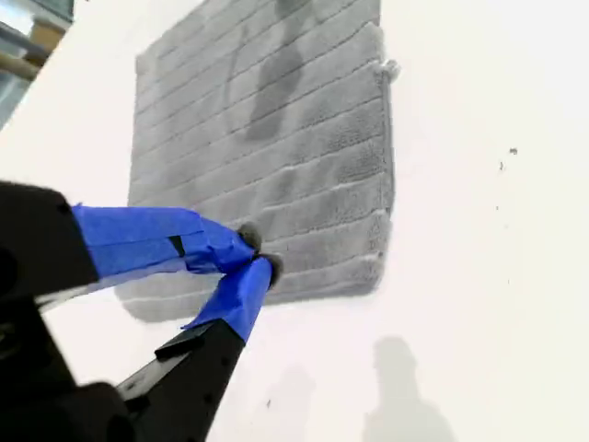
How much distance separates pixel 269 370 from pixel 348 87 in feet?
0.609

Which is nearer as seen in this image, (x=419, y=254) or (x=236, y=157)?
(x=419, y=254)

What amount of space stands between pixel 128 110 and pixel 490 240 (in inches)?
15.66

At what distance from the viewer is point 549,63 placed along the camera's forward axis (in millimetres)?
190

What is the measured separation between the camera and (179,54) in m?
0.402

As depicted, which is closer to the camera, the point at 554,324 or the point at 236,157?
the point at 554,324

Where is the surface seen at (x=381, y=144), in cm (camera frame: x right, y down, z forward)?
(4.8, -4.4, 23.9)

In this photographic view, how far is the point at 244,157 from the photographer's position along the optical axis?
0.310m

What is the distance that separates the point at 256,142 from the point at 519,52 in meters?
0.175

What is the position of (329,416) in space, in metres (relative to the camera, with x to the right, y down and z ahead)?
(0.017, 0.109, 0.231)

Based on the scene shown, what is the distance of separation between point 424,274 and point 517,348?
0.168 ft

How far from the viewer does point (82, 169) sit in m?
0.503

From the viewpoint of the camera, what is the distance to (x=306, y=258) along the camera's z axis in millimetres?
259

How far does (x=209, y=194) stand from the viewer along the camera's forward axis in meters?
0.325

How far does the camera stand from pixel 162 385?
8.0cm

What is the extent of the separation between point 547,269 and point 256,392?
0.597ft

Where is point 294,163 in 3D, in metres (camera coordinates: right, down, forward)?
(-0.003, -0.039, 0.281)

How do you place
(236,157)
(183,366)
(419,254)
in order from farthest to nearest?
1. (236,157)
2. (419,254)
3. (183,366)

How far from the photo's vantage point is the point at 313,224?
0.261 meters

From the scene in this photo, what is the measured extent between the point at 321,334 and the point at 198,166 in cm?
17.7

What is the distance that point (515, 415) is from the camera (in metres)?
0.176

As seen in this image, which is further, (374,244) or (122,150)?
(122,150)

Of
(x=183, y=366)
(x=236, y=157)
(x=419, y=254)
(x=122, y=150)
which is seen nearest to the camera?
(x=183, y=366)
